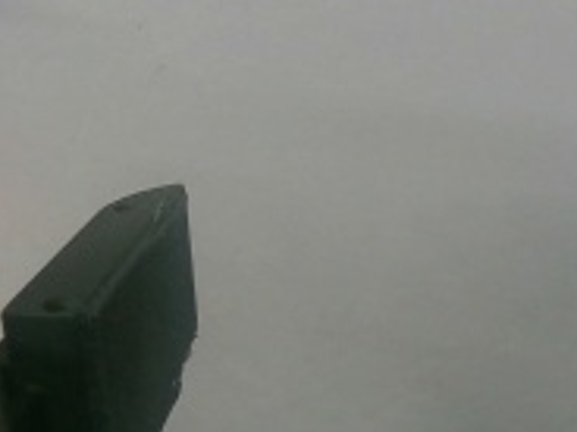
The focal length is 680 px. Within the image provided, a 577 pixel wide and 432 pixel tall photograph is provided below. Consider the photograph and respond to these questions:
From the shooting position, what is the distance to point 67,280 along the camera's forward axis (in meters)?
0.074

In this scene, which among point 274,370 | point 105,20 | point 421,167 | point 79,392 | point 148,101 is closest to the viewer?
point 79,392

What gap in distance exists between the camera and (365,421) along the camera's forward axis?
0.133 metres

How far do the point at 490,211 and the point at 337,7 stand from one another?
82 mm

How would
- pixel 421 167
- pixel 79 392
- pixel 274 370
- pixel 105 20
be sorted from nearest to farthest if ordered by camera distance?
1. pixel 79 392
2. pixel 274 370
3. pixel 421 167
4. pixel 105 20

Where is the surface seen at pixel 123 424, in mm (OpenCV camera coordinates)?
(-17, 22, 74)

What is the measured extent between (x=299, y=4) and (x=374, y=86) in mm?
40

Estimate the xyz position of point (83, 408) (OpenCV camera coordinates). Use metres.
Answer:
(-0.020, 0.019, 0.069)

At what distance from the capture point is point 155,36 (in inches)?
8.05

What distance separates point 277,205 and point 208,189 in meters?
0.018

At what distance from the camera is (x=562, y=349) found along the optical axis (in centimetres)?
13.4

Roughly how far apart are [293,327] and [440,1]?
10.9cm

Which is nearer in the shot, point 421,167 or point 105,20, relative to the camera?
point 421,167

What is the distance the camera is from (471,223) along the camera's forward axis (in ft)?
0.506

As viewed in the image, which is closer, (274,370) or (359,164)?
(274,370)

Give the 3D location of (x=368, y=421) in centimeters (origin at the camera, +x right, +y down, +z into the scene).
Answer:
(1.6, 4.1, 13.3)

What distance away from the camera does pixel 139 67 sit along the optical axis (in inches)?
7.80

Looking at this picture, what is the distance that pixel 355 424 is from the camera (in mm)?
133

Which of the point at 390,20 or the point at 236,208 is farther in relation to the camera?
the point at 390,20

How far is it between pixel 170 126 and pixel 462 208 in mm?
79

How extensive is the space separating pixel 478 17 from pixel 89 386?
0.161 meters

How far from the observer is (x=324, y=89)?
184 millimetres

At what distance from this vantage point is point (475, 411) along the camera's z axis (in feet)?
0.428
